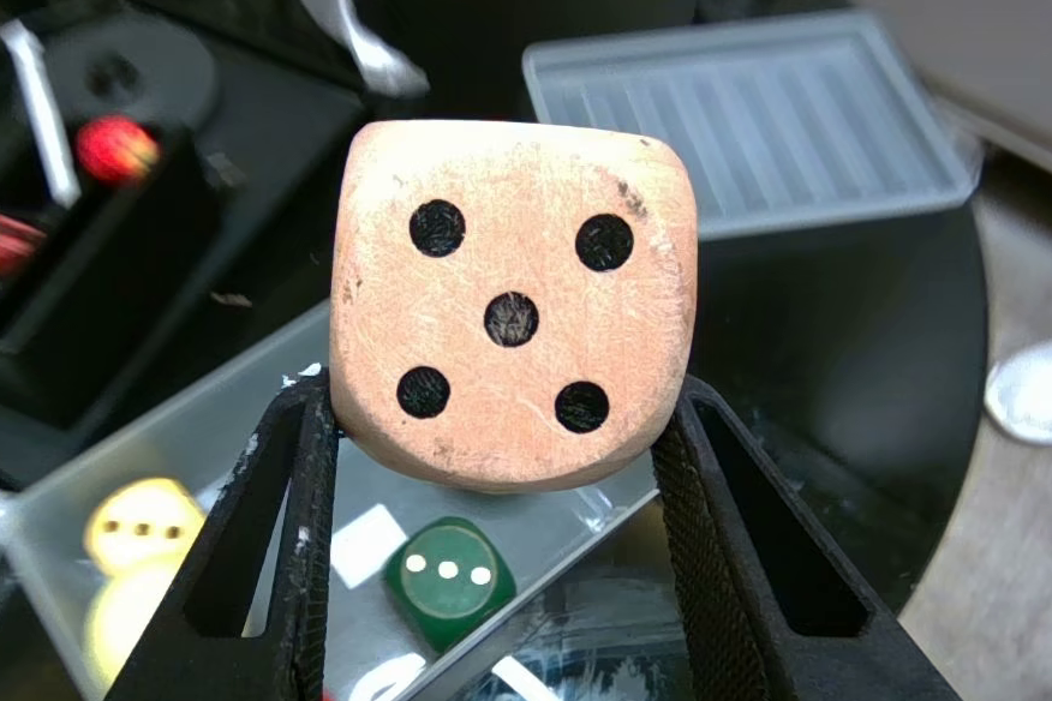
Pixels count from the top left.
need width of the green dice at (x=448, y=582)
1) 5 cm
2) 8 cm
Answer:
1
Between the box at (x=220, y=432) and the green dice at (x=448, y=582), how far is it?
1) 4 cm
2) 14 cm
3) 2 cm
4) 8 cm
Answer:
2
